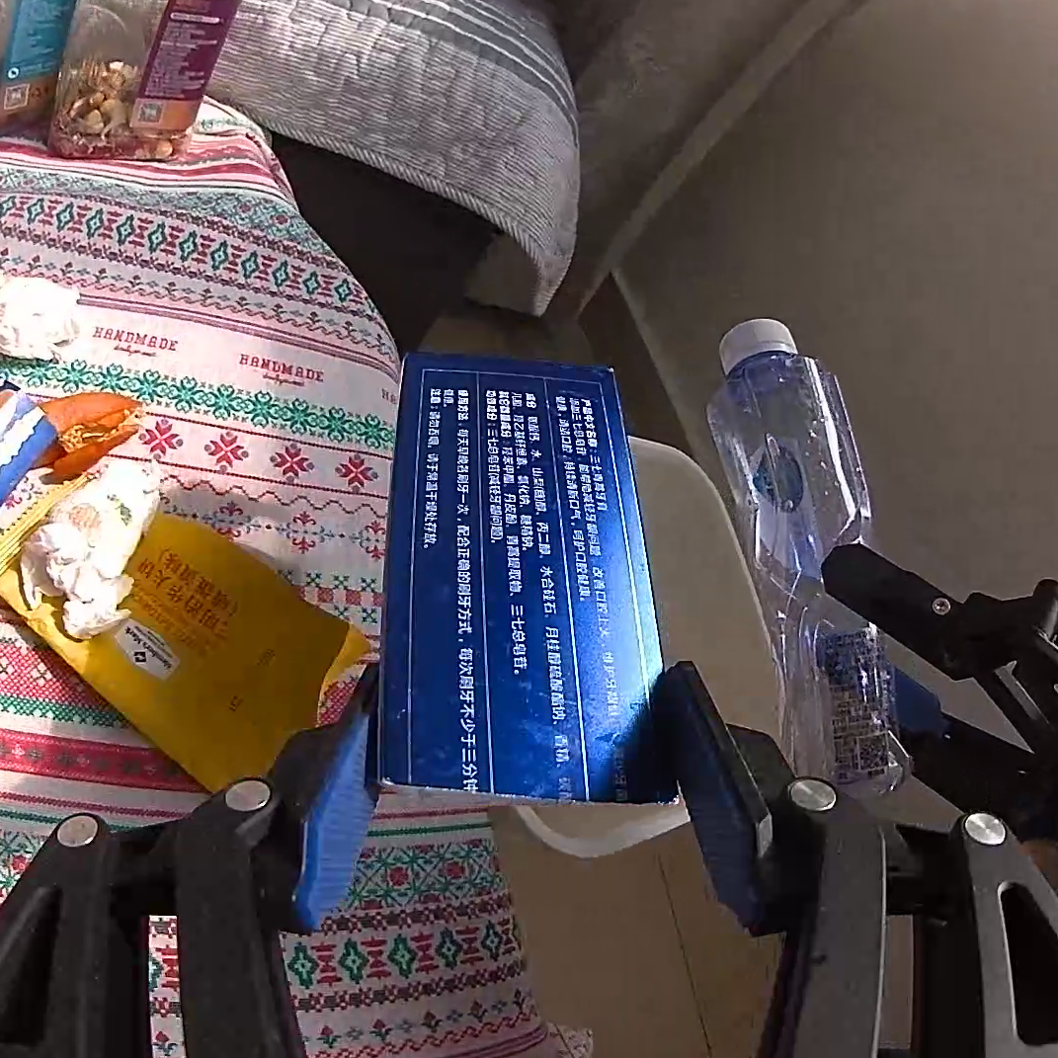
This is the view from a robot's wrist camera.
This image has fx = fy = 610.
What is the position of the yellow packet expressed in the camera frame? Axes: x right, y up, z backward. Answer in cm.
(-10.8, -4.2, -17.4)

